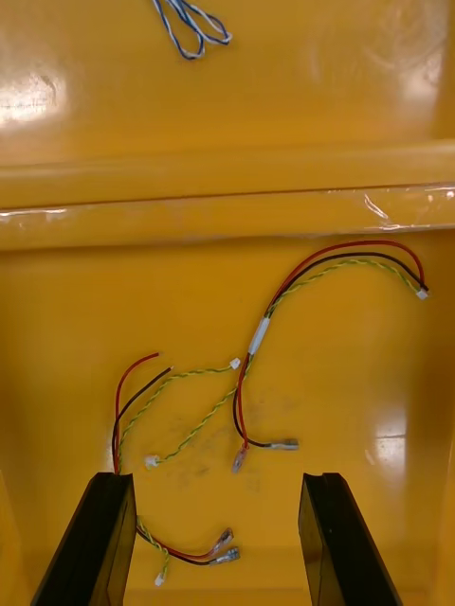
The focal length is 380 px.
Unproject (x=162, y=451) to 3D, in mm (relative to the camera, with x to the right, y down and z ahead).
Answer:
(-37, 97, 242)

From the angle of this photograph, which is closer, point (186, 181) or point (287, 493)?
point (186, 181)

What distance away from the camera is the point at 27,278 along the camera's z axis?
0.213 m

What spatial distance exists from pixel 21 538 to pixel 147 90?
308 millimetres

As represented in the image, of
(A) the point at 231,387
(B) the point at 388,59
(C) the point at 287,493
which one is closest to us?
(B) the point at 388,59

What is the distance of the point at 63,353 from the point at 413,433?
22.4 cm

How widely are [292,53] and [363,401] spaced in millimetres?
195

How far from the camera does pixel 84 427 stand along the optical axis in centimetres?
23.9

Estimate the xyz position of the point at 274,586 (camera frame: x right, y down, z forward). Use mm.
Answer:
(41, 212, 276)

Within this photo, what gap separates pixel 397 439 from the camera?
0.237 m

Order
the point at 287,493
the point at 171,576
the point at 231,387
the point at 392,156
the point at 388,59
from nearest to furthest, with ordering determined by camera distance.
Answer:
the point at 392,156, the point at 388,59, the point at 231,387, the point at 287,493, the point at 171,576

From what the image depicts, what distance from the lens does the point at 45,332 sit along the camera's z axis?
22.1 centimetres

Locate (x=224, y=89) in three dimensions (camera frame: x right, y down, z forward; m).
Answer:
(0.002, -0.105, 0.182)

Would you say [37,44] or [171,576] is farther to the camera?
[171,576]

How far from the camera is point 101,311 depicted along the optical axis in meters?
0.217

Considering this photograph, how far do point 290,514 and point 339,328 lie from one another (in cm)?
13.9

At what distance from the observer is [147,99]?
184mm

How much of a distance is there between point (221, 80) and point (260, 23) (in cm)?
3.0

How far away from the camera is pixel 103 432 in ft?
0.785

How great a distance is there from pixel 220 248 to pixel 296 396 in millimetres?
102

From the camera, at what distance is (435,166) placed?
0.432ft

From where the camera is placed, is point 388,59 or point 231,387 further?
point 231,387

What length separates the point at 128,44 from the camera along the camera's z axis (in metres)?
0.177
